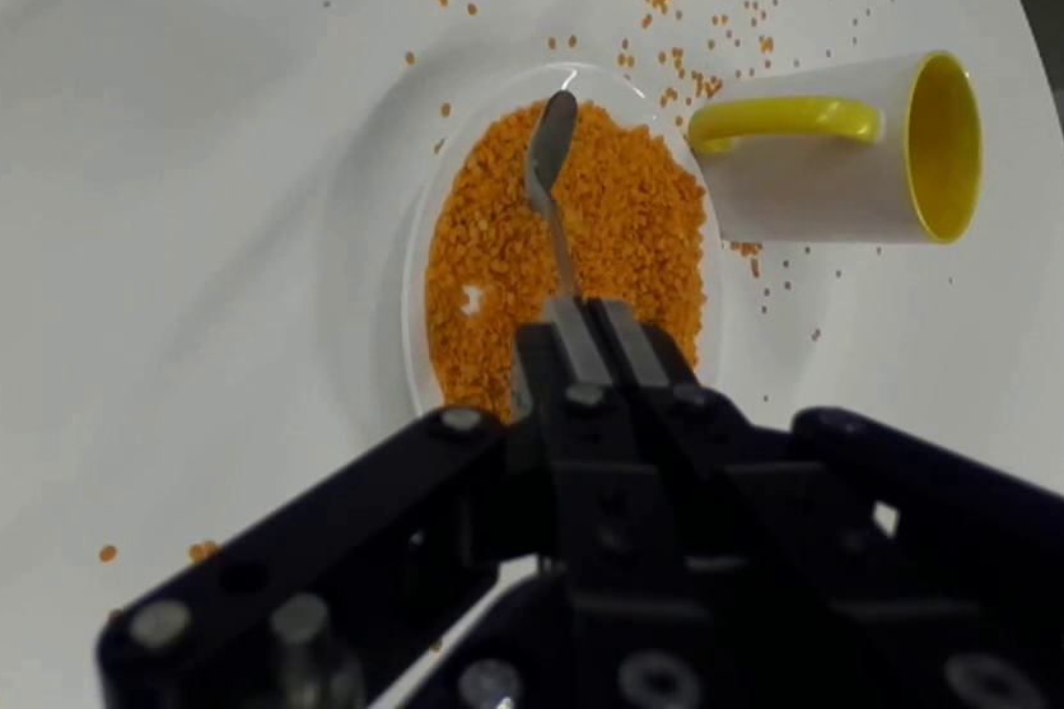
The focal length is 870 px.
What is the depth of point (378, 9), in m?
0.297
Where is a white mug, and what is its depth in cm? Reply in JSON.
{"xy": [816, 187], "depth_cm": 37.0}
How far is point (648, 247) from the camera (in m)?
0.366
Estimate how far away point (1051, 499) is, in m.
0.104
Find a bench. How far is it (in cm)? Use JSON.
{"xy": [61, 365], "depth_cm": 22.9}
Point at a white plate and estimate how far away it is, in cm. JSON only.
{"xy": [416, 303], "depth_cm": 30.3}
